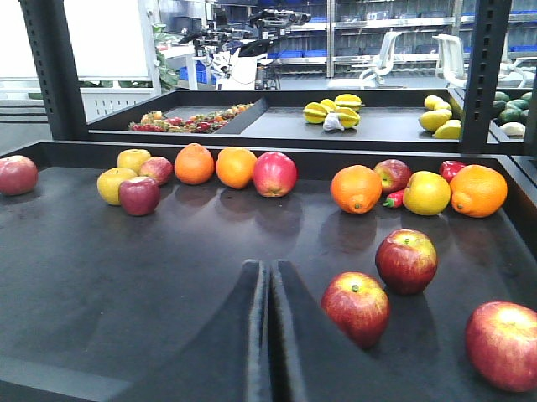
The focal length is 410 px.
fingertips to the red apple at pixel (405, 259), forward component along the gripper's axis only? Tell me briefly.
35.5 cm forward.
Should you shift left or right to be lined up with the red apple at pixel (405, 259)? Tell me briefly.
Right, I think.
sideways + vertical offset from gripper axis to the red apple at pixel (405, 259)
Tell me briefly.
Shift 17.9 cm right and 20.0 cm down.
